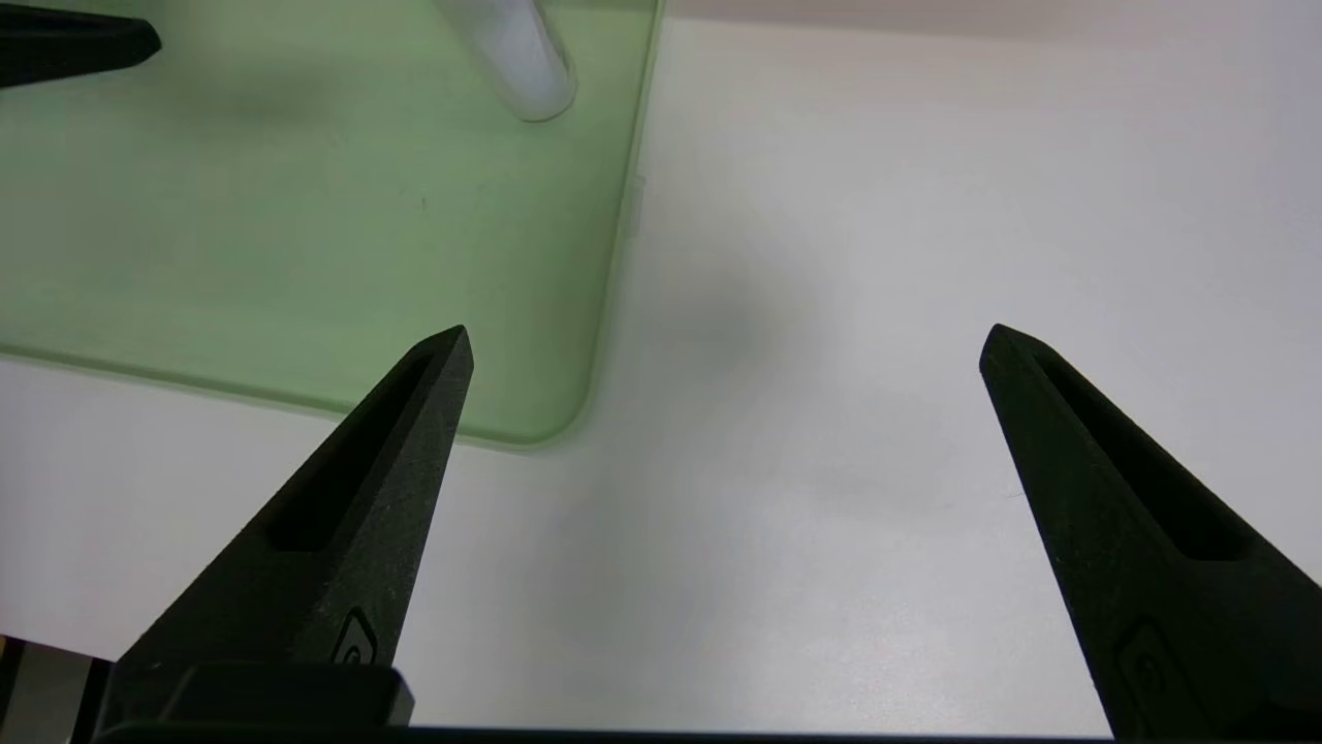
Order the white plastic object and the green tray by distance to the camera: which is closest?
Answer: It looks like the white plastic object is nearer.
